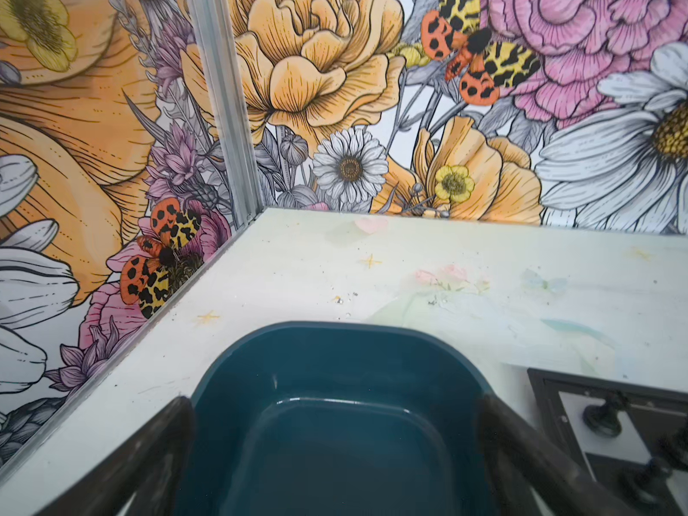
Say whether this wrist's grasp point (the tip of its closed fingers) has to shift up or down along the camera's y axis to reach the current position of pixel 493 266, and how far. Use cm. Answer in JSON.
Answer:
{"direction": "up", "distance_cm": 3.9}

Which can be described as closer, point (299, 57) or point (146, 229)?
point (146, 229)

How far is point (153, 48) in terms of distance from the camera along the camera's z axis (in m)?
0.331

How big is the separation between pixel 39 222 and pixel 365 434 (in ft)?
1.035

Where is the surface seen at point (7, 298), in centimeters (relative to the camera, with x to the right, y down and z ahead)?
(-27.4, 3.1, 22.9)

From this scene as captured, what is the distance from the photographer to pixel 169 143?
36.9 cm

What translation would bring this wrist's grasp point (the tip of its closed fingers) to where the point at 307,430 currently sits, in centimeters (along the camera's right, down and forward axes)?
(-2.2, 6.4, 11.0)

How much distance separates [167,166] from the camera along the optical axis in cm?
36.9

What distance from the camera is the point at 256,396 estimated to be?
0.205 metres

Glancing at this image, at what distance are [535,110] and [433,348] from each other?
14.60 inches

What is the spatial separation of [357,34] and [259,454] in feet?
1.497

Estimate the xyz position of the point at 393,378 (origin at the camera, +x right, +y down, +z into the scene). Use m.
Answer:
(0.034, 0.078, 0.206)

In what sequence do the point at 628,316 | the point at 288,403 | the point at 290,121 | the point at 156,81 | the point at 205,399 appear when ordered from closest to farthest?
the point at 205,399
the point at 288,403
the point at 628,316
the point at 156,81
the point at 290,121

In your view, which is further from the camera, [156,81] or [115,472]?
[156,81]

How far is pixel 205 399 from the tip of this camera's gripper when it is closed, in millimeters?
103

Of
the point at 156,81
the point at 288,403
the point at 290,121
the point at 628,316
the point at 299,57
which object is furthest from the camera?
the point at 290,121

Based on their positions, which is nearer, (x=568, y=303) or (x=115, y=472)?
(x=115, y=472)

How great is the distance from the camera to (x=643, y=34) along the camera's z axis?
330 millimetres

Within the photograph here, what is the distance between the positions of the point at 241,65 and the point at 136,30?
0.156 metres

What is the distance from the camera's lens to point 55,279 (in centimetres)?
26.0

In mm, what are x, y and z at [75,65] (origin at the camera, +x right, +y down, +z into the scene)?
(-249, -167, 255)

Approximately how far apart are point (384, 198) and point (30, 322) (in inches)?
17.85

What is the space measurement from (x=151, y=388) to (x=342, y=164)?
38.6 centimetres

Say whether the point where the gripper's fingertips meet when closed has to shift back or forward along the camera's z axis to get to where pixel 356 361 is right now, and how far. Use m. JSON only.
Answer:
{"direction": "forward", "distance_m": 0.110}

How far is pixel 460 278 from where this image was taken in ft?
1.115

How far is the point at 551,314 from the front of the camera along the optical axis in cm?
29.2

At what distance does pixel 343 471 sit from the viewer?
18.7 centimetres
